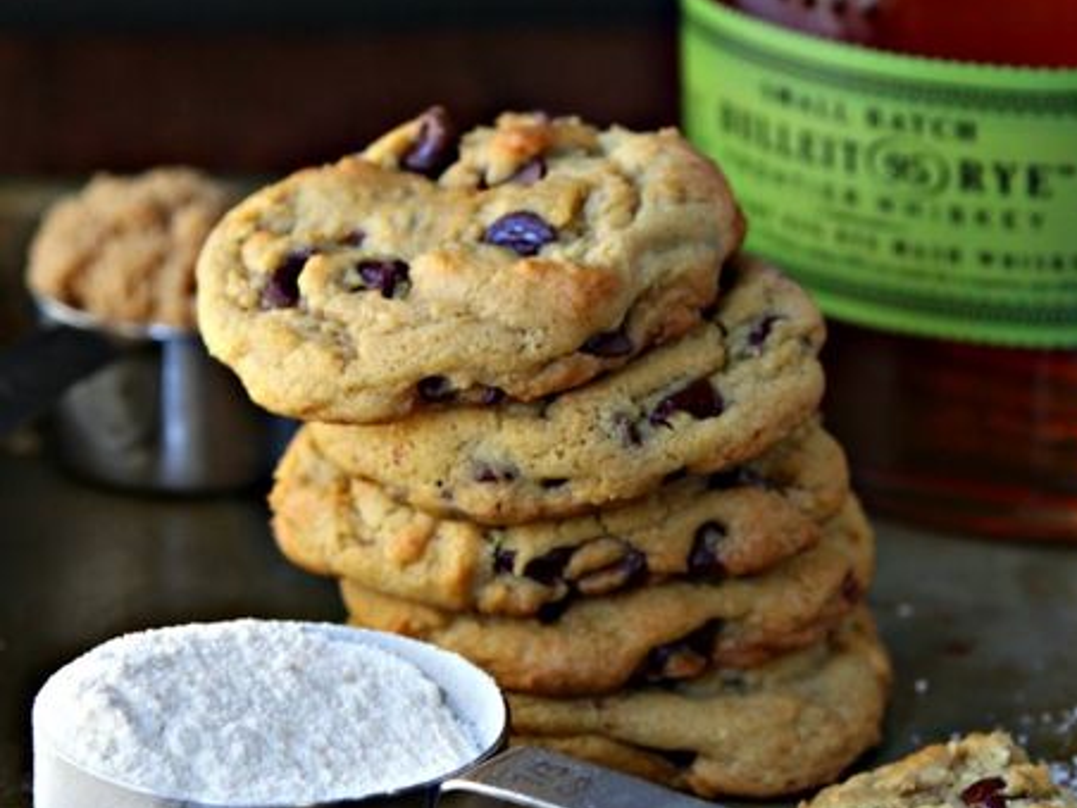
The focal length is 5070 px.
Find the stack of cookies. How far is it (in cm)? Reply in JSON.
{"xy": [565, 442], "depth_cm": 72.5}
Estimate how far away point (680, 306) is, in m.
0.740
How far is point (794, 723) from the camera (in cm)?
75.2
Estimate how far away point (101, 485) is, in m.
0.856
